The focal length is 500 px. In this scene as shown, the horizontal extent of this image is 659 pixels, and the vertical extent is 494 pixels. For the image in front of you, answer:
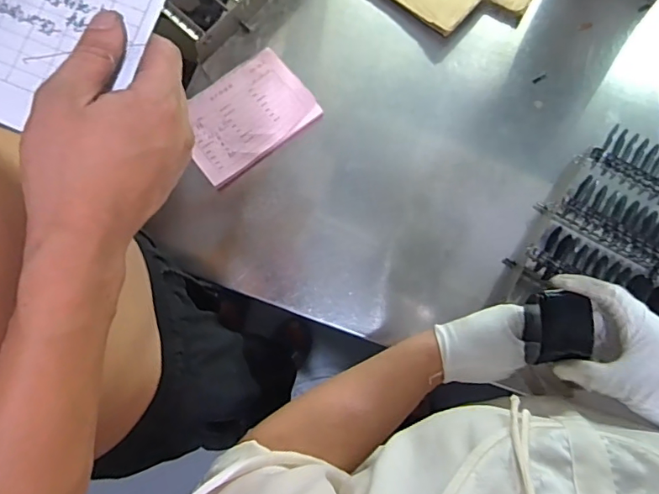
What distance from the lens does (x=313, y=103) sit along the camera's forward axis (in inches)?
26.49

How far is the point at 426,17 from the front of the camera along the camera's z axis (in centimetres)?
68.4

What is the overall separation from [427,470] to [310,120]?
0.478 m

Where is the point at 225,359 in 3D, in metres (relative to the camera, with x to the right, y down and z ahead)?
(-0.115, 0.125, 0.570)

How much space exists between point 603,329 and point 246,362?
0.413 meters

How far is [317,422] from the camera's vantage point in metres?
0.430

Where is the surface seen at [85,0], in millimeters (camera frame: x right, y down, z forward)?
(-153, -155, 326)

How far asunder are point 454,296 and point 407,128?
9.19 inches

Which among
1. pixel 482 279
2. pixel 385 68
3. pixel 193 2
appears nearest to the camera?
pixel 482 279

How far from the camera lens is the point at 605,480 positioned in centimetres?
31.4

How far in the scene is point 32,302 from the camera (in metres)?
0.272

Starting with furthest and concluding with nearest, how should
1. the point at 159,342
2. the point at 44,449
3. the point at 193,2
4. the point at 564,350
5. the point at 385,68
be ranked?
1. the point at 193,2
2. the point at 385,68
3. the point at 159,342
4. the point at 564,350
5. the point at 44,449

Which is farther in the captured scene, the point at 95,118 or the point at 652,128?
the point at 652,128

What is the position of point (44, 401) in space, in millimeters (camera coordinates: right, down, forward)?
(-146, 80, 269)

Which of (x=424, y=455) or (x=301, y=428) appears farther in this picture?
(x=301, y=428)

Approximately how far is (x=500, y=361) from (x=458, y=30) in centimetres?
49.6

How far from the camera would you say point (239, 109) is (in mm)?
678

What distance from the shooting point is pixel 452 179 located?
2.153ft

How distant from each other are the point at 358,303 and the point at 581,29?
50.5 cm

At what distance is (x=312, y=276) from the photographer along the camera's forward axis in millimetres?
639

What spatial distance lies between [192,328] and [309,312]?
156 mm

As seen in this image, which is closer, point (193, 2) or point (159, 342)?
point (159, 342)

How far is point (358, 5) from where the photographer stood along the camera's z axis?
0.709m
